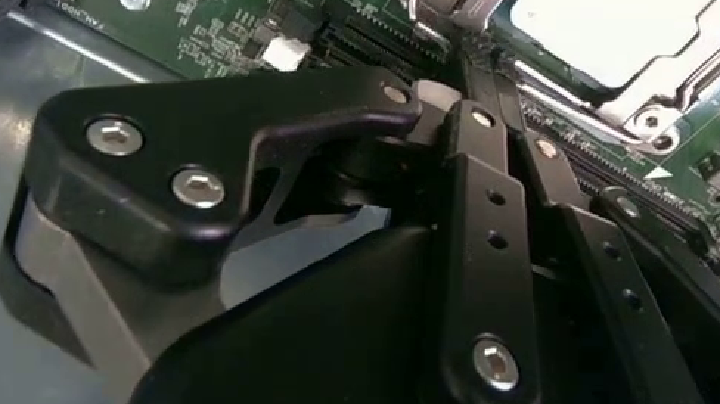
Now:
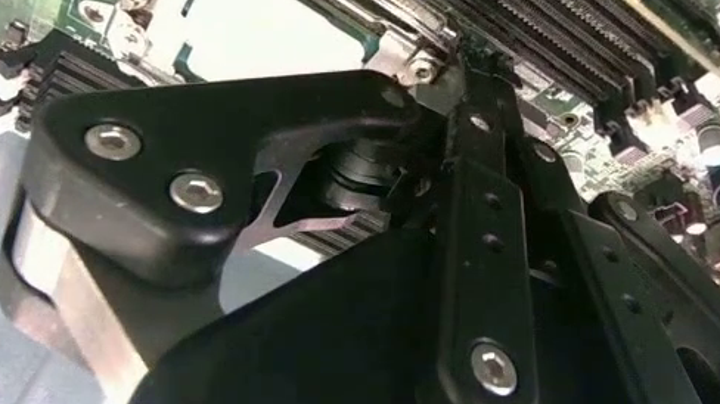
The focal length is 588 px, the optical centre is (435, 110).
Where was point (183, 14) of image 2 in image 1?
out of view
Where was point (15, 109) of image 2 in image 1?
hidden
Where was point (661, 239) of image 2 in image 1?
on the gripper
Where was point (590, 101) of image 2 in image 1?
out of view
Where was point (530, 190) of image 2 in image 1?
on the gripper
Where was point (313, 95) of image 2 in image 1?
on the gripper
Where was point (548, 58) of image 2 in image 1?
out of view
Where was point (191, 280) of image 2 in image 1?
on the gripper
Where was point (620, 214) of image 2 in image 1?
on the gripper
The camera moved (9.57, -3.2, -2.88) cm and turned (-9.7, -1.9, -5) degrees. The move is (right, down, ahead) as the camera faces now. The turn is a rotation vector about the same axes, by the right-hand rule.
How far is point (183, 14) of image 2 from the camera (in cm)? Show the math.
Same point in image 1: out of view, so can't triangulate
Depth by eye ≈ 15.3 cm
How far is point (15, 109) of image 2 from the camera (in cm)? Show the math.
Same point in image 1: hidden, so can't triangulate
Depth by eye ≈ 18.2 cm
